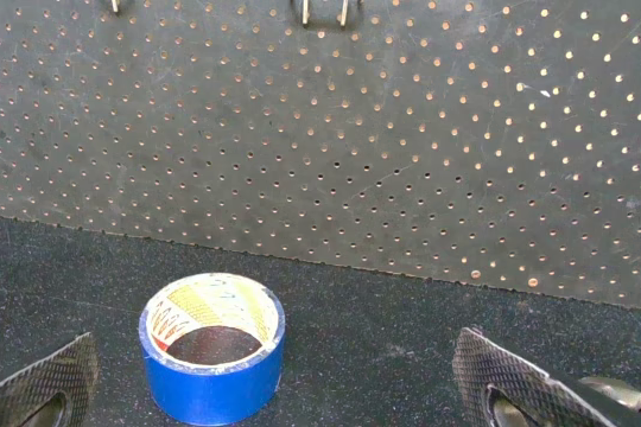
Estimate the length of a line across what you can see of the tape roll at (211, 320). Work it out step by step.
Actual size ≈ 8.1 cm
Opposite edges: (143, 349), (281, 349)
Apparent size = 281 − 143 = 138 px
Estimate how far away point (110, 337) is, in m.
0.284
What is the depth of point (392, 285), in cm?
35.5
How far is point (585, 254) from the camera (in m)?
0.337
